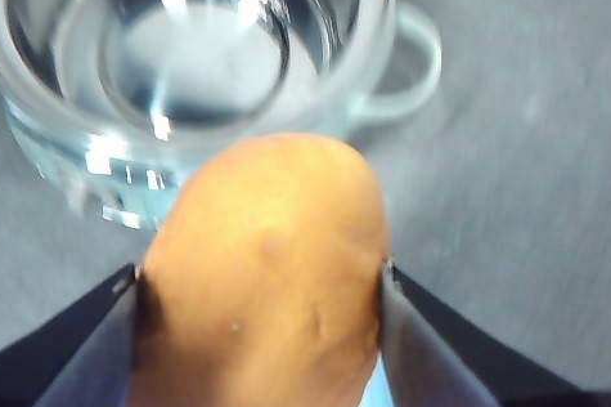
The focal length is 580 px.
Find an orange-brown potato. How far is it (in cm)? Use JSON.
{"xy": [257, 327], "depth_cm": 11.1}
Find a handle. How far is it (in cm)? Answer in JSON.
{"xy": [416, 27], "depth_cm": 33.6}
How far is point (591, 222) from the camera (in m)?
0.419
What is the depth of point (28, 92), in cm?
29.9
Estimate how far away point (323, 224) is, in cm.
11.8
